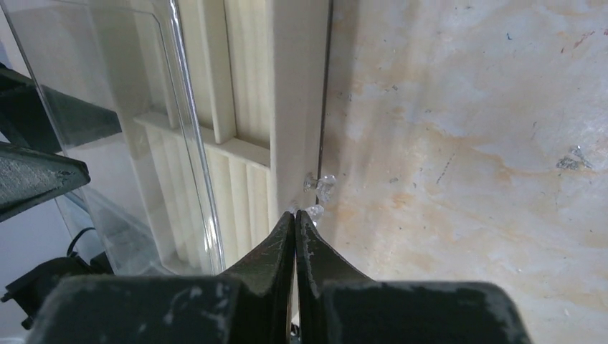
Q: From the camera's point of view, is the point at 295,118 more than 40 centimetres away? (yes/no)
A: no
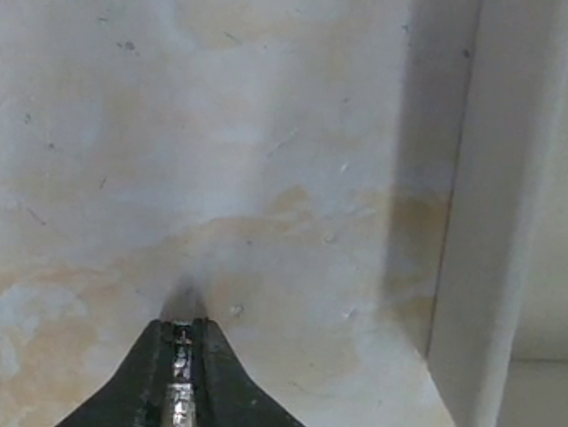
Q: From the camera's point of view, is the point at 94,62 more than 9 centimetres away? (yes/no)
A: yes
